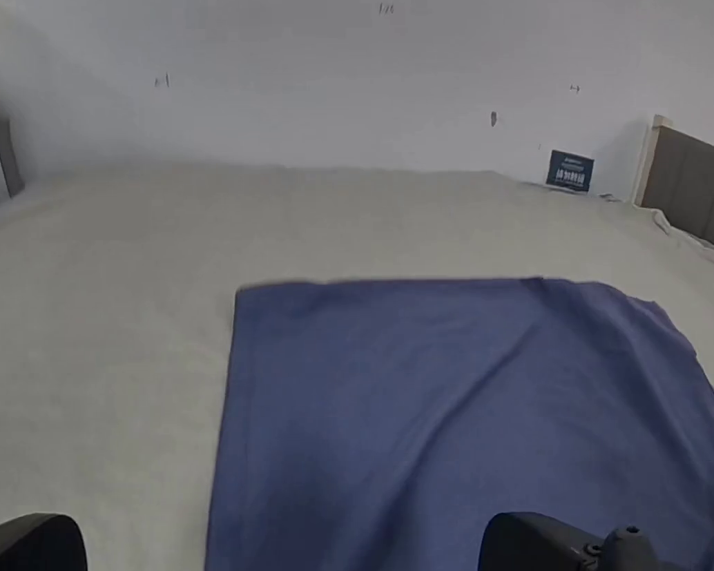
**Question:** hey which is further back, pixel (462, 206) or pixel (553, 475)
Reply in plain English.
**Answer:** The more distant is pixel (462, 206).

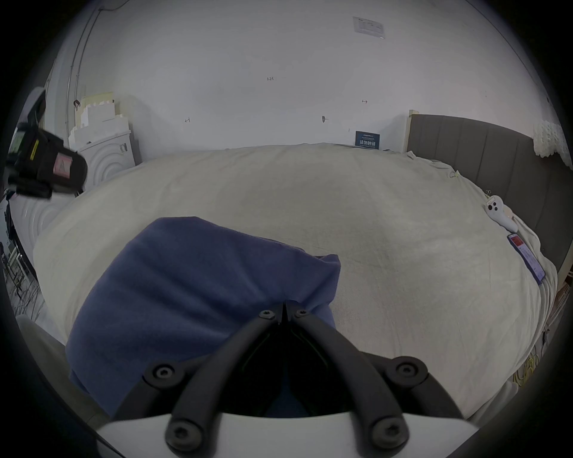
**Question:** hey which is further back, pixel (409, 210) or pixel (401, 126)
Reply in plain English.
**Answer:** The more distant is pixel (401, 126).

